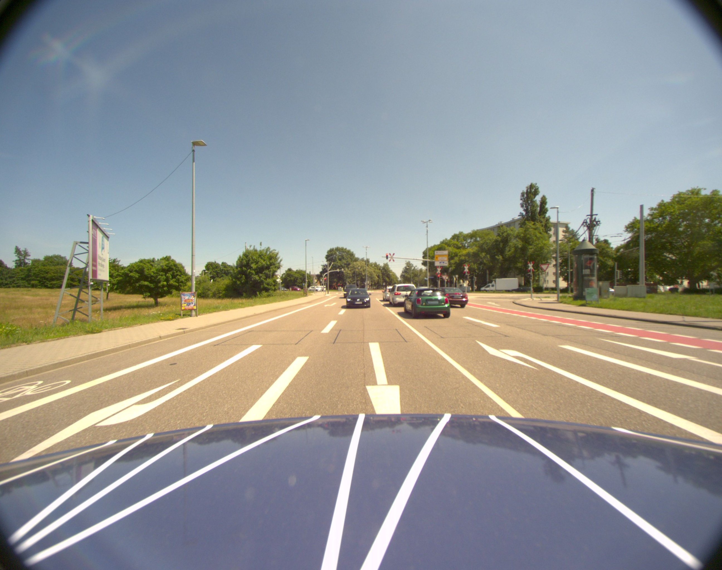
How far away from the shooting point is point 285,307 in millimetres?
20031

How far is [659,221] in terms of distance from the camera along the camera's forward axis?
160ft

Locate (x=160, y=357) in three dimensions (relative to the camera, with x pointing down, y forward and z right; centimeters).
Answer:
(172, 628, -500)

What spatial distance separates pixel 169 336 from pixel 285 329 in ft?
12.3

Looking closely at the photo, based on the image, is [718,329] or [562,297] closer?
[718,329]

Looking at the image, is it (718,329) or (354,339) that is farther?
(718,329)

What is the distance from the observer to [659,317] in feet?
41.3

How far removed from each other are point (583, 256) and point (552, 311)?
7712 millimetres

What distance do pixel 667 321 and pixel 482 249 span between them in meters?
58.5

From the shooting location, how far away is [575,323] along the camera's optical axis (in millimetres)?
11064

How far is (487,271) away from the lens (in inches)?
2600

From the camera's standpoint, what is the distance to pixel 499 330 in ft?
29.6

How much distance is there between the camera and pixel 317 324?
440 inches

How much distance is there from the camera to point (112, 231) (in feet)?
65.4

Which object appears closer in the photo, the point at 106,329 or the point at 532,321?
the point at 106,329

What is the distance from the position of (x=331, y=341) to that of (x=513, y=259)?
222 feet

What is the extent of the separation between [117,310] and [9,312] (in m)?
15.7

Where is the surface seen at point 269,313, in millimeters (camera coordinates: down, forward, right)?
(1662, 16614, -6063)

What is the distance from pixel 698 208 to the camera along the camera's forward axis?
42.9 meters

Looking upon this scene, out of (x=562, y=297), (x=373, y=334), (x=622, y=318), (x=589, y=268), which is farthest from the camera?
(x=562, y=297)

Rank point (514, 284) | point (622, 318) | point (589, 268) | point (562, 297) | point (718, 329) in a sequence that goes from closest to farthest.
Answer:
point (718, 329) < point (622, 318) < point (589, 268) < point (562, 297) < point (514, 284)

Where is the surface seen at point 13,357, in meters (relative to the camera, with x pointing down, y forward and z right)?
(1.62, 5.88, -8.09)

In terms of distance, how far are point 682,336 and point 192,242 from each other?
65.1ft
